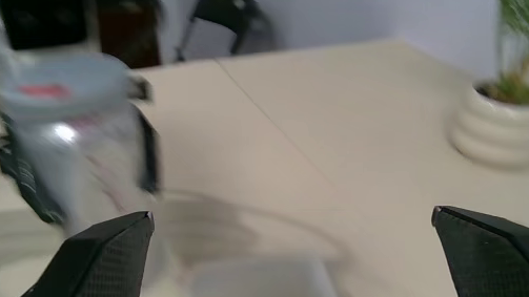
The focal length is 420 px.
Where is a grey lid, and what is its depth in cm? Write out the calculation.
Location: (70, 86)
Edge pixels: (3, 96), (127, 78)
Apparent span = sqrt((127 - 3)^2 + (96 - 78)^2) = 125 px
True span: about 5.0 cm
Depth = focal length * true span / apparent span = 420 * 5.0 / 125 = 16.8 cm
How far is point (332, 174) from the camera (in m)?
0.450
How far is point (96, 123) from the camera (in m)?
0.171
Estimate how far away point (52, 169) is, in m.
0.173
